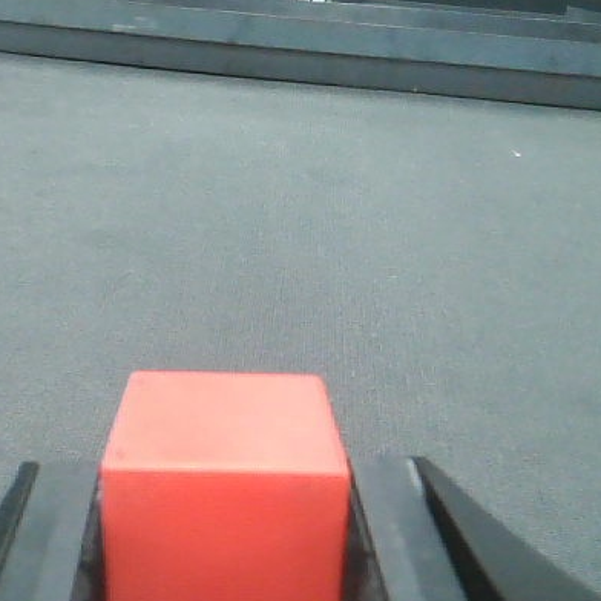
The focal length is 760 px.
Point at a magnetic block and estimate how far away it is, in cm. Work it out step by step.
Location: (226, 476)
Endpoints: (103, 518), (345, 525)
Span in pixels = sqrt((345 - 103)**2 + (525 - 518)**2) = 242 px
Physical span ~ 3.5 cm
Distance = focal length * physical span / span in pixels = 760 * 3.5 / 242 = 11.0 cm
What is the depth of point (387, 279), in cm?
57.3
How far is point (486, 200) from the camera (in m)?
0.701
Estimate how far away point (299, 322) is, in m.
0.519
